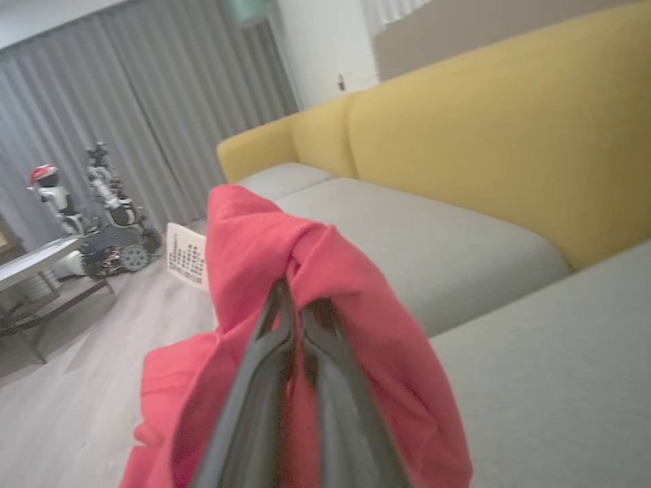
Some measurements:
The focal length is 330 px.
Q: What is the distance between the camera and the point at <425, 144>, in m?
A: Roughly 0.987 m.
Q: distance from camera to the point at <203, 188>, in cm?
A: Roughly 331.6 cm.
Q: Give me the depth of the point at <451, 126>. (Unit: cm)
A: Roughly 85.8 cm.
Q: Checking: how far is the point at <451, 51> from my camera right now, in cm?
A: Roughly 121.1 cm.
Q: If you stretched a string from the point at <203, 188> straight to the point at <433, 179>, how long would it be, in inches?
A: Roughly 110.8 in.
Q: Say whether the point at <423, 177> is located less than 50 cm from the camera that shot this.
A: No.
